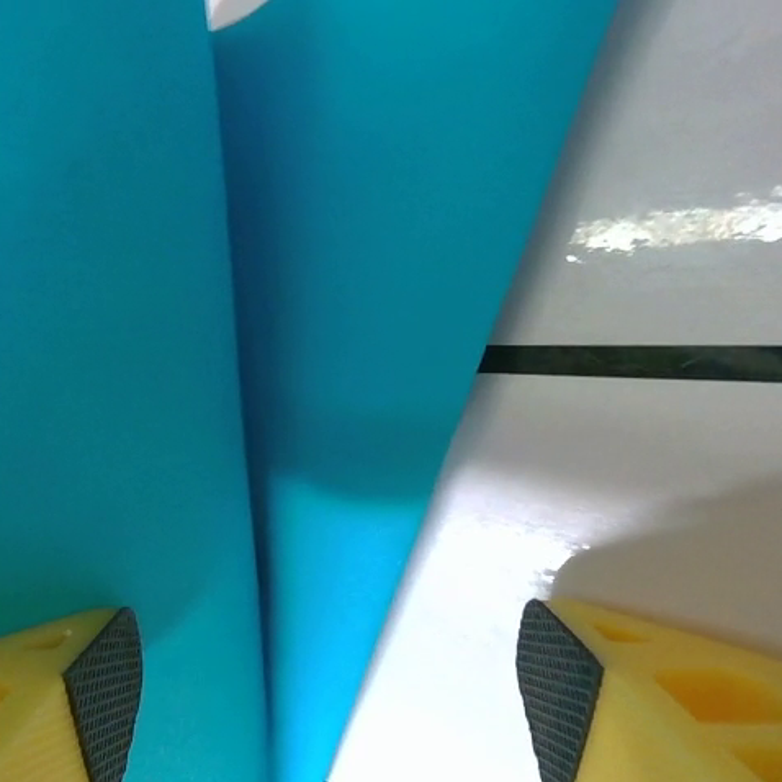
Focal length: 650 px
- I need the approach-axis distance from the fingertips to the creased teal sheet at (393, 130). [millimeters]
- 29 millimeters
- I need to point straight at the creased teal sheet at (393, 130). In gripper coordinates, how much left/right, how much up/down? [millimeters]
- right 9 millimeters, up 66 millimeters
